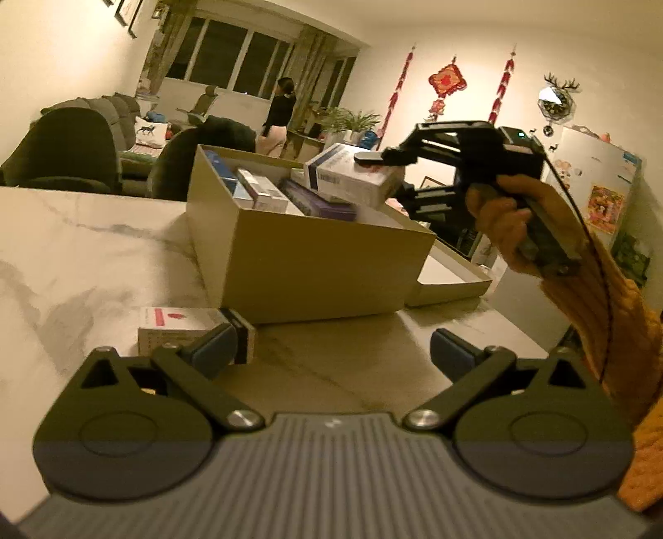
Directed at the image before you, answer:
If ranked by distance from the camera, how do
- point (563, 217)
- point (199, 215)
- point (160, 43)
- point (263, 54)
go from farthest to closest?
point (263, 54) > point (160, 43) > point (199, 215) > point (563, 217)

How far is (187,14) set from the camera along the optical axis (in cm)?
320.7

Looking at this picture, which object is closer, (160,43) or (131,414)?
(131,414)

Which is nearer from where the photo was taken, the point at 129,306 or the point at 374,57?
the point at 129,306

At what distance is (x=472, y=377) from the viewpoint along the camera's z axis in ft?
0.25

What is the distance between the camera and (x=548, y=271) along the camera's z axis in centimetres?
21.5

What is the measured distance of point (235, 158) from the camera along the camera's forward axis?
445 mm

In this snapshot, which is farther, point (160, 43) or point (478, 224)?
point (160, 43)

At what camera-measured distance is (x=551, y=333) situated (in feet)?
4.30

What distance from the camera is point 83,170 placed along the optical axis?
0.76 metres

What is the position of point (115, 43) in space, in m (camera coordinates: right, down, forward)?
(-1.655, -1.613, 1.465)

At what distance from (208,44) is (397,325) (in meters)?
5.19

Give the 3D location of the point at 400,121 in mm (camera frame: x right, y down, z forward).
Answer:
(712, -1430, 3014)

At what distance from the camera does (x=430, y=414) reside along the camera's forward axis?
0.06m

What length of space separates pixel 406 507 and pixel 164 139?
2.97m

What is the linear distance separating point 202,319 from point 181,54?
16.878 ft

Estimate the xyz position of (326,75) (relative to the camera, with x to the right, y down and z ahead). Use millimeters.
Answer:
(-120, -2943, 4431)

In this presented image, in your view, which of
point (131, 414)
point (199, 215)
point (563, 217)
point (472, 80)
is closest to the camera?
point (131, 414)

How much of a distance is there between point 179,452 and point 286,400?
176 millimetres

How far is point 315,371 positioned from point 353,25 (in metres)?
4.33

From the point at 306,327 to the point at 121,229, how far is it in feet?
0.89

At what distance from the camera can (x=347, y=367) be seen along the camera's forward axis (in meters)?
0.26

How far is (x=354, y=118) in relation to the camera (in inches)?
133.86
